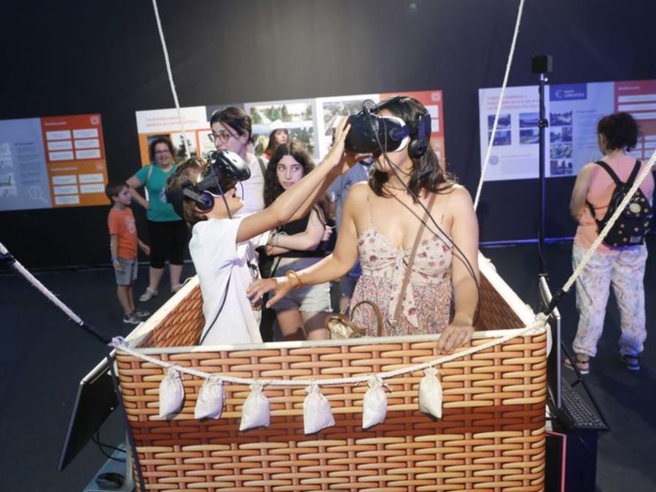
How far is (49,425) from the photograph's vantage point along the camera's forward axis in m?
3.41

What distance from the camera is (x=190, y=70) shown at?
6841 millimetres

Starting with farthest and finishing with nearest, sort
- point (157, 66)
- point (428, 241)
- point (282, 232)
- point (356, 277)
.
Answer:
point (157, 66)
point (356, 277)
point (282, 232)
point (428, 241)

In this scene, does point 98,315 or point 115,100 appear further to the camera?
point 115,100

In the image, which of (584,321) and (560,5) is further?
(560,5)

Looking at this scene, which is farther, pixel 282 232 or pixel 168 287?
pixel 168 287

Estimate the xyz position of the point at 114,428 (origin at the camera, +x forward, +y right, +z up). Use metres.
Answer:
(3.32, -1.09, -0.93)

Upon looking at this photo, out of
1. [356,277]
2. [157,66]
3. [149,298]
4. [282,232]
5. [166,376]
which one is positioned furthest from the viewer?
[157,66]

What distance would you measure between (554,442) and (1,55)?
7.08 meters

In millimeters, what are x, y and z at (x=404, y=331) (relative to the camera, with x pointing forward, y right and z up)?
(1818, 218, -243)

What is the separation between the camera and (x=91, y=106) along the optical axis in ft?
23.1

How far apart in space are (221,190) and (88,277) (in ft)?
18.0

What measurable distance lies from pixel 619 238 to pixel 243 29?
4777 millimetres

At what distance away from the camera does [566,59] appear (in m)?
6.56

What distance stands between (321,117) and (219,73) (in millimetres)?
1169

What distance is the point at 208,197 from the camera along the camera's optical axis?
1871 mm

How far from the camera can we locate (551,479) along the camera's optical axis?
1821 mm

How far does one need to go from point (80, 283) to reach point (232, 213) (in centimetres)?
521

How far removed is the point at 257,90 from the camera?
6833mm

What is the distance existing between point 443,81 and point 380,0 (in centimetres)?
104

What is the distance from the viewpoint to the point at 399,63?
665 cm

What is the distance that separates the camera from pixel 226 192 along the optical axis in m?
1.94

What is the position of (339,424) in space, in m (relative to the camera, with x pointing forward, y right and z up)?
(1.38, 0.02, -0.39)
